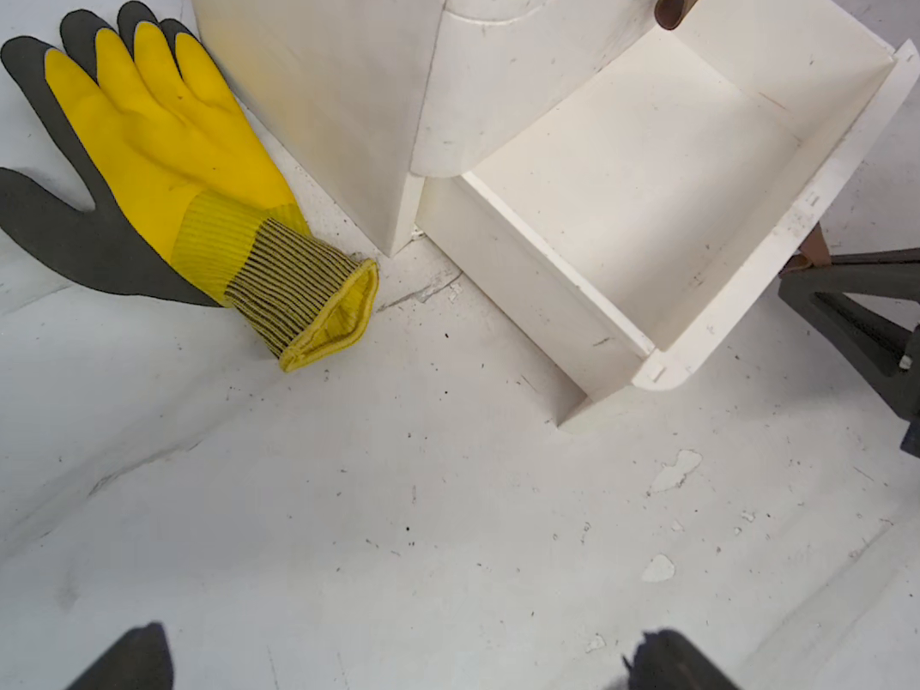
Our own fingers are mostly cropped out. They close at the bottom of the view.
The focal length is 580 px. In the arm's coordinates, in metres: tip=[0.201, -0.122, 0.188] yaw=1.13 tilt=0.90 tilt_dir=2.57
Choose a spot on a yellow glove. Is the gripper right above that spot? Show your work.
Yellow glove: pixel (158, 118)
Spot straight below the gripper: (352, 628)
Gap right in the image ≈ -0.111 m
Gap up in the image ≈ 0.228 m
Image right, in the arm's axes = (cos(yaw), sin(yaw)) = (cos(1.13), sin(1.13)) = (0.427, 0.904)
Image up, in the arm's axes = (-sin(yaw), cos(yaw)) = (-0.904, 0.427)
Move = gap right · image right + gap up · image up = -0.111 · (0.427, 0.904) + 0.228 · (-0.904, 0.427) = (-0.254, -0.003) m
New position = tip + move = (0.201, -0.122) + (-0.254, -0.003) = (-0.053, -0.125) m
Length of the move = √((-0.254)² + (-0.003)²) = 0.254 m
Lined up (within 0.02 m)? 0.254 ≥ 0.02, so no
